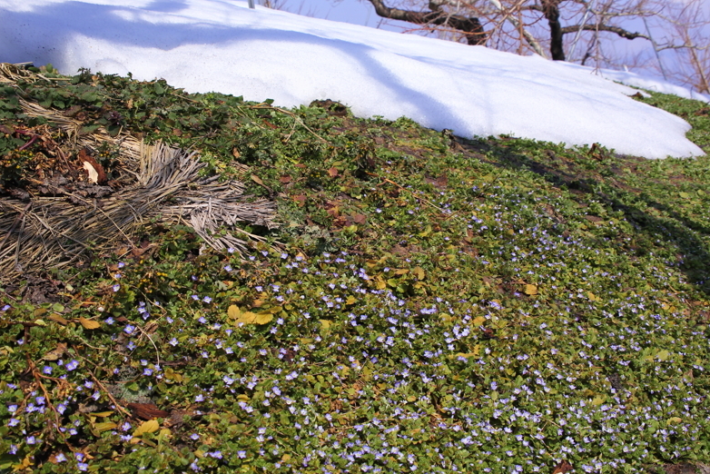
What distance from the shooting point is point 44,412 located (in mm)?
2356

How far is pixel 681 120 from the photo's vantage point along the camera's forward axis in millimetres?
8290

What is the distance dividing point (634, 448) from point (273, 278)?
202 centimetres

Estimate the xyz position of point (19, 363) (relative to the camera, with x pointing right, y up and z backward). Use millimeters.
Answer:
(-1381, -520, -2475)

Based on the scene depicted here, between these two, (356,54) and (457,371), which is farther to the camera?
(356,54)

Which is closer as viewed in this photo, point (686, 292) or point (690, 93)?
point (686, 292)

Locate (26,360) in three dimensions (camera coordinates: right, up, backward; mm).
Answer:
(-1373, -514, -2516)

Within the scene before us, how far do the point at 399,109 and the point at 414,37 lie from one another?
490cm

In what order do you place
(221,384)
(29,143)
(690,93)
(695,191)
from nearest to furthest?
(221,384), (29,143), (695,191), (690,93)

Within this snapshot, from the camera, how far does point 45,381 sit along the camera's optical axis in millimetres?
2482

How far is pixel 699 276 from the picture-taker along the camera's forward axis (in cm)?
454

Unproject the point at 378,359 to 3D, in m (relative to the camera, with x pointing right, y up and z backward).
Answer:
(0.12, -0.63, -3.10)

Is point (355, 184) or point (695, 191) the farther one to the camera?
point (695, 191)

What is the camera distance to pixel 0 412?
2308 millimetres

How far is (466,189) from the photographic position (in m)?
4.65

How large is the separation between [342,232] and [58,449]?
1.97 metres

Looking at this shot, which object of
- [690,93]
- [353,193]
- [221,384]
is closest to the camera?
[221,384]

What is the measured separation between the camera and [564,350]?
3421 millimetres

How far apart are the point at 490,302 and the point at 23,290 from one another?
99.5 inches

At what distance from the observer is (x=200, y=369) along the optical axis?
9.01 ft

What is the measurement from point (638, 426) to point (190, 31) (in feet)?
16.4

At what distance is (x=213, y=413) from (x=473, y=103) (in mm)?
4725

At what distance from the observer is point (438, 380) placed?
306 cm
